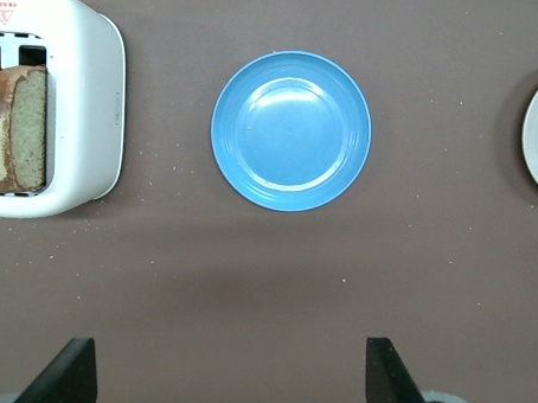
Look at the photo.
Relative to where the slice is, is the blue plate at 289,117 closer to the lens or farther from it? farther
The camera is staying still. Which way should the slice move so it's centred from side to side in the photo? right
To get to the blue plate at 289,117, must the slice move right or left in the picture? right
